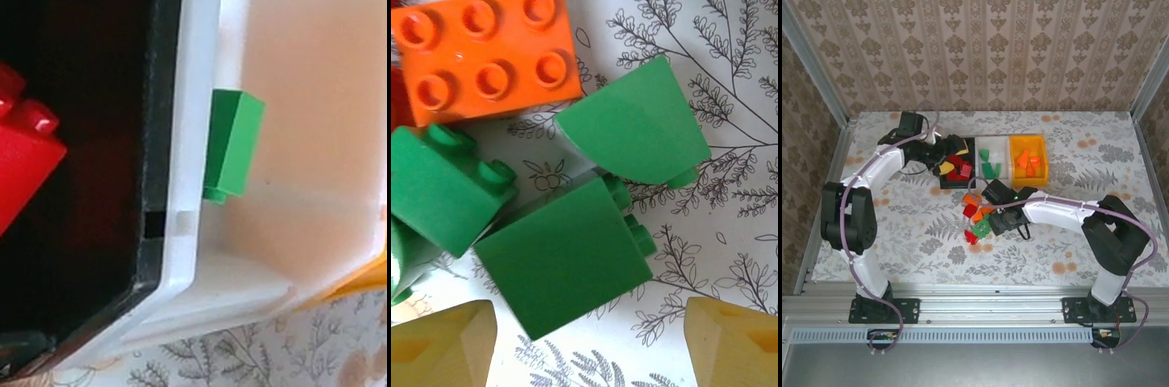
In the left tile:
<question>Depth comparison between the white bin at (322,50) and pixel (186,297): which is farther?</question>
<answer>The white bin at (322,50), by depth.</answer>
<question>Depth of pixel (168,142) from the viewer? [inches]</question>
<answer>6.5 inches from the camera.</answer>
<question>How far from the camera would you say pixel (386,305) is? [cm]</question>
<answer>Close to 43.6 centimetres.</answer>
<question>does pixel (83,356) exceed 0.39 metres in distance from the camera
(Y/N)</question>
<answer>N</answer>
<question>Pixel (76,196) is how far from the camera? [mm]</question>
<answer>Approximately 177 millimetres.</answer>
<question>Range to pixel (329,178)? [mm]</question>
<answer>Close to 263 millimetres.</answer>
